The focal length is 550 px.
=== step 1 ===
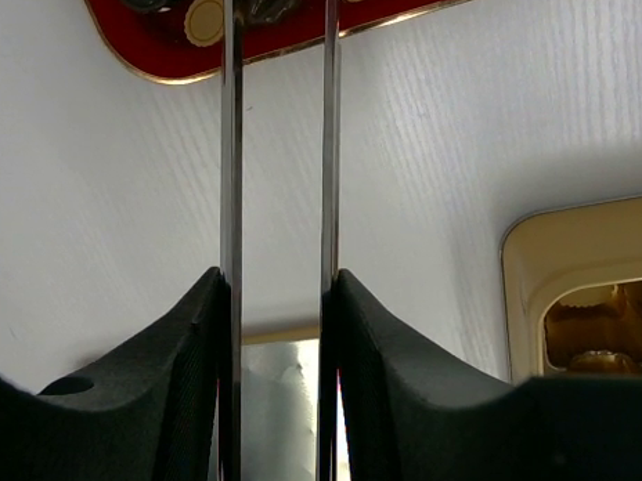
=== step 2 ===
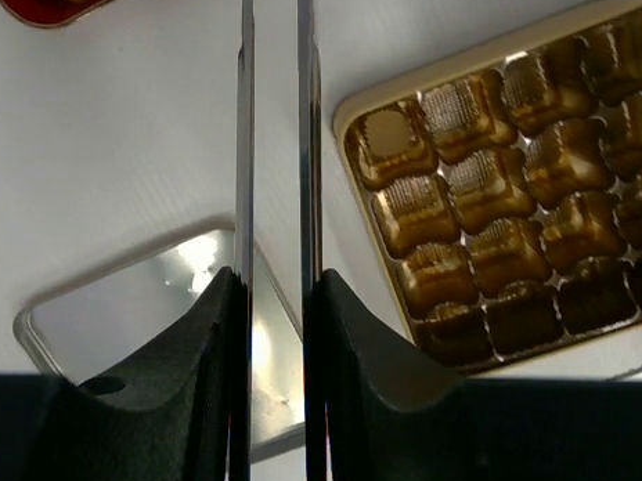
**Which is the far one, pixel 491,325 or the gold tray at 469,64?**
Pixel 491,325

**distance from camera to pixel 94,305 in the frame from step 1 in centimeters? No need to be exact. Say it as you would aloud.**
Thirty centimetres

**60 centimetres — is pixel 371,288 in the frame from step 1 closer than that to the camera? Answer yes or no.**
Yes

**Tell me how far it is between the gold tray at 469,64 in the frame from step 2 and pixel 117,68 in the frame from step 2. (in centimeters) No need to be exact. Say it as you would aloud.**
Twenty centimetres

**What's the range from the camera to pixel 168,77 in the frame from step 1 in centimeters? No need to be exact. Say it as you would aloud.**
Twenty-one centimetres

